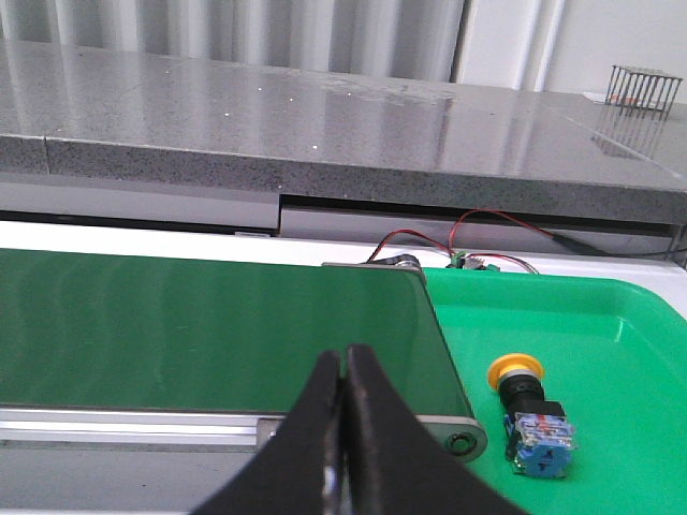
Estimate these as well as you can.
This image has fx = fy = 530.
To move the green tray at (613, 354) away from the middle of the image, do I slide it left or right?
Right.
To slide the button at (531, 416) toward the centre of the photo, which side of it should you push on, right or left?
Right.
